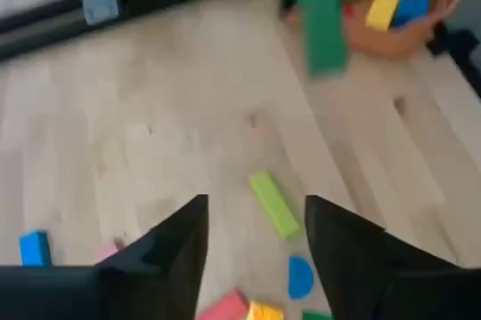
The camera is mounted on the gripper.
> Find the gripper displacement, left-right and up-down in the camera view, that aligns it with the yellow block at (385,12). Give it in cm.
18.7 cm right, then 11.1 cm up
> So is the blue half-round block at (300,285) left of the fingers, or right of them?
Right
> How far away is the long green block at (326,45) from the hand's fingertips in cm?
Roughly 7.2 cm
